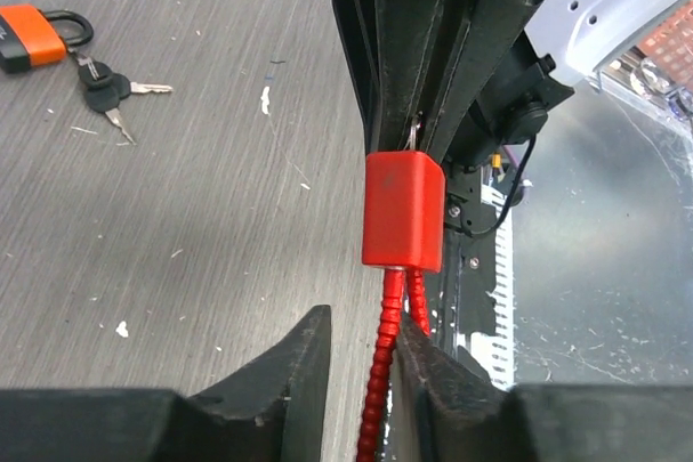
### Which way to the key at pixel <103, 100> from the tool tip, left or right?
Left, I think.

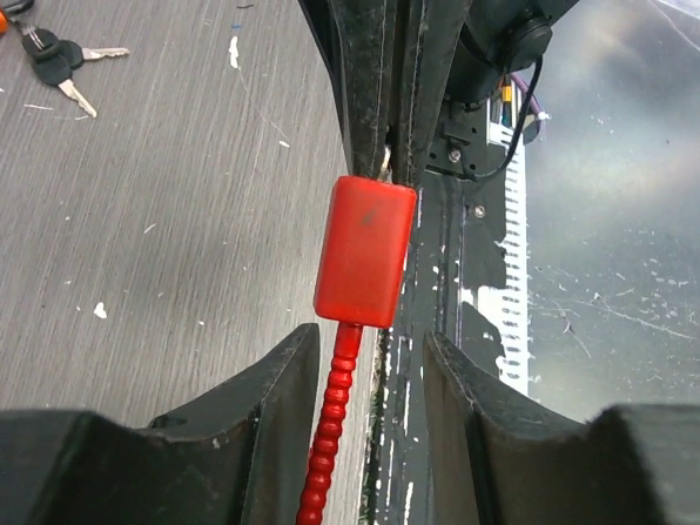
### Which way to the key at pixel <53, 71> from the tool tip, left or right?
Left, I think.

